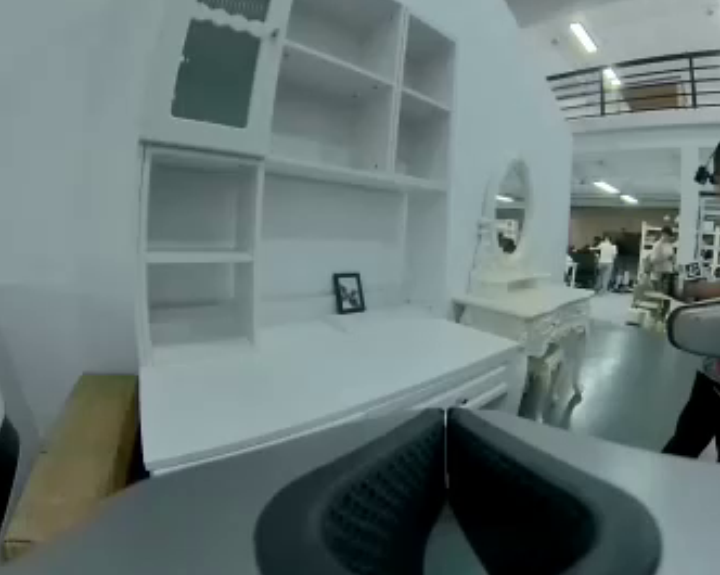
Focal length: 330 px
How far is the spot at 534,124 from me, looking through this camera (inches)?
about 73.5 inches

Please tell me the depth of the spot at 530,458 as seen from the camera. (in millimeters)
about 72 millimeters

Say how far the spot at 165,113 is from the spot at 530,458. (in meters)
about 0.872 meters

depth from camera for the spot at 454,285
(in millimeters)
about 1654 millimeters

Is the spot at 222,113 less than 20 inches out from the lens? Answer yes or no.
no

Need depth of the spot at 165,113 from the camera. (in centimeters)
about 66.0 centimeters

